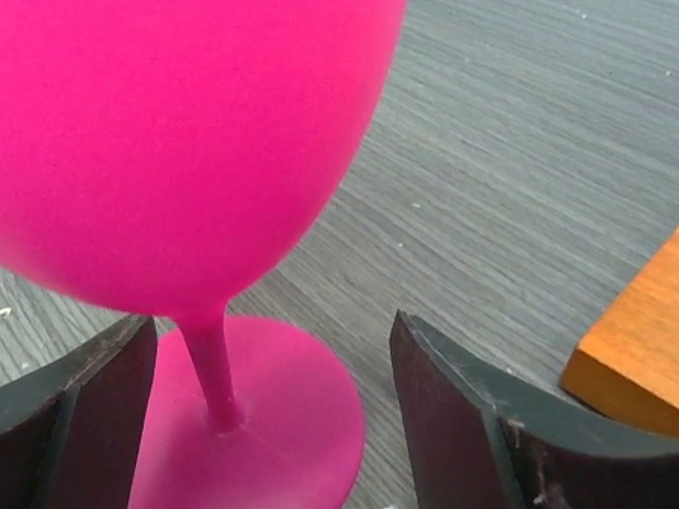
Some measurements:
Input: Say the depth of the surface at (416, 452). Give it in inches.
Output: ~5.0 inches
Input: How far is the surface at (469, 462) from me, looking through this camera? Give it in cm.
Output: ~9.2 centimetres
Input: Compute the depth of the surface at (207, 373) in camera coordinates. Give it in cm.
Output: ~13.3 centimetres
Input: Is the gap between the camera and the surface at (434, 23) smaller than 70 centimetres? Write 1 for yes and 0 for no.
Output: 1
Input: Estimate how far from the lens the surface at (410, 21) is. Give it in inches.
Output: ~13.1 inches
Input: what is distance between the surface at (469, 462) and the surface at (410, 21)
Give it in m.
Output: ~0.291 metres
